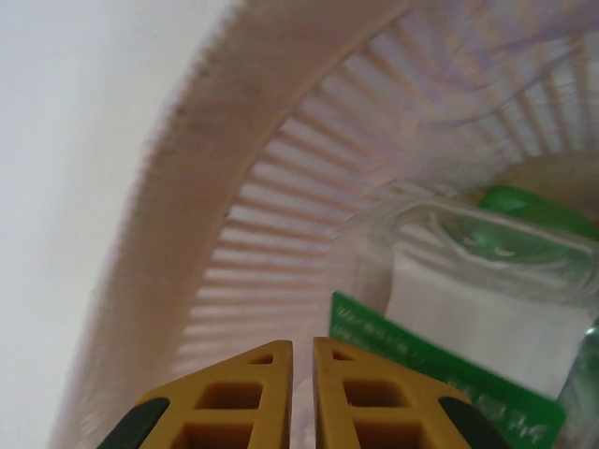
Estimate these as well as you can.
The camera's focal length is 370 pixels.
Which sits further from the lens, point <185, 380> or point <465, 251>? Format: JSON

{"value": "point <465, 251>"}

Could you tell me how far apart the green-labelled bottle near <450, 374> and point <73, 73> really are, in millimetres? Format: JSON

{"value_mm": 272}

Straight-line distance, point <185, 380> to point <465, 251>, in millimetres? Format: JSON

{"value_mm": 112}

Identify the one closer to the camera: the green-labelled bottle near <450, 374> or point <434, 244>. Format: JSON

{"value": "green-labelled bottle near <450, 374>"}

Tell me the distance from the viewpoint to point <202, 289>. (in millimetres) Format: JSON

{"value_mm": 93}

How far into the scene is point <563, 140>, counting from the camera, in millimetres? Format: JSON

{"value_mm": 113}

Compare the depth of point <49, 359> and point <73, 73>; which is closer to the camera? Format: JSON

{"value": "point <73, 73>"}

